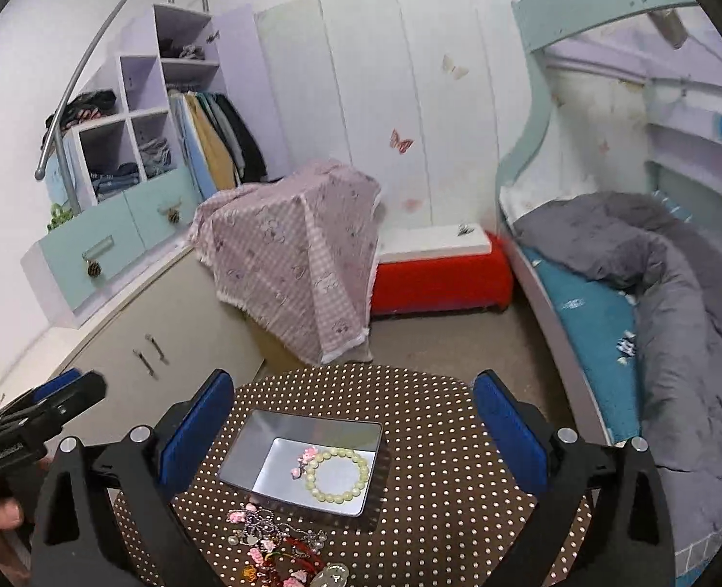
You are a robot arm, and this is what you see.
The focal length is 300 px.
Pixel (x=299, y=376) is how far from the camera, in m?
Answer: 0.410 metres.
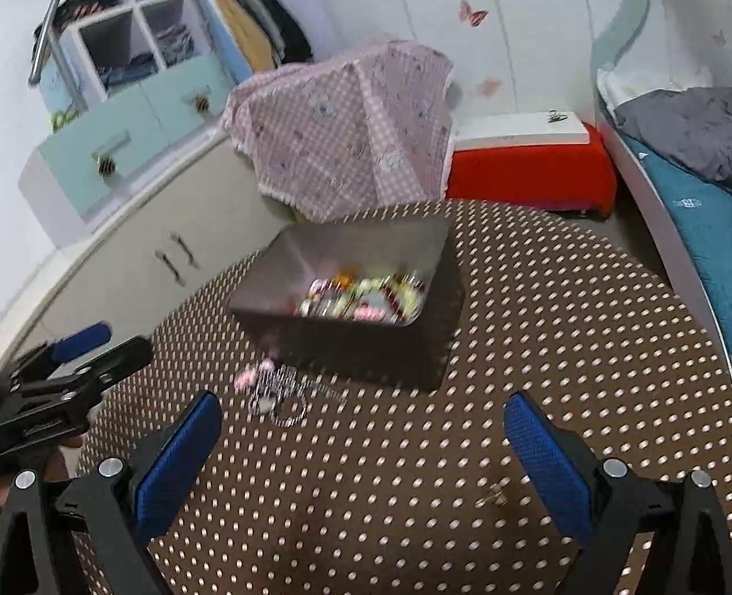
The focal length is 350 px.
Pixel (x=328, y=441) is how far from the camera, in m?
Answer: 0.211 metres.
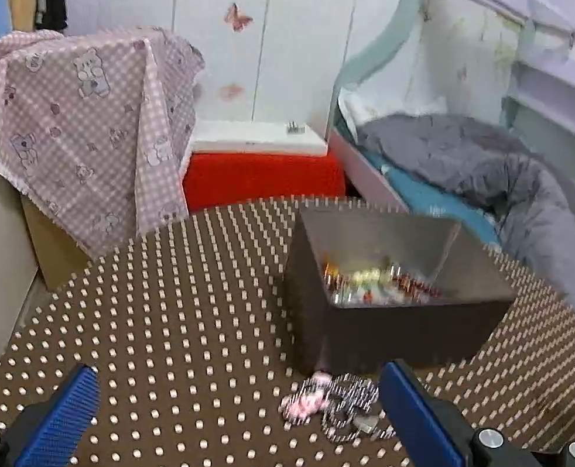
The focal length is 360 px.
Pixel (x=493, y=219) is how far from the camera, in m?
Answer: 1.127 metres.
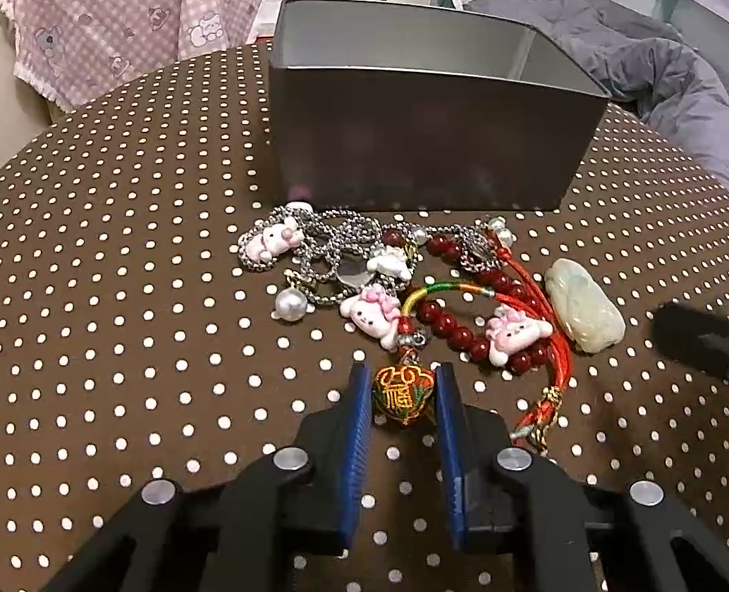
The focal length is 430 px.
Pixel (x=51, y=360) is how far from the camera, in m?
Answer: 0.127 metres.
